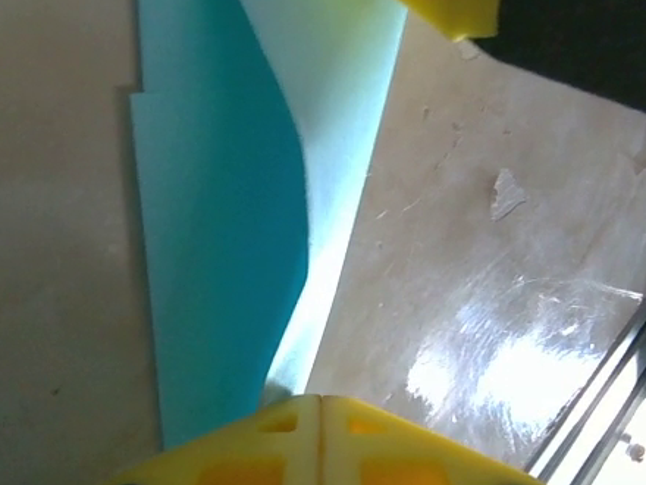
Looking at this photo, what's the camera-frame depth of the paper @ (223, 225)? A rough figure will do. Close to 9 cm.
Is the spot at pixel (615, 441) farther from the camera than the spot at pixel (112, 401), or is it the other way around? Probably the spot at pixel (615, 441).
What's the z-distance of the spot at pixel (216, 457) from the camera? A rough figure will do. Close to 7 cm.
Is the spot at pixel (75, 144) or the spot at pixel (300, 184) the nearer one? The spot at pixel (75, 144), it seems.
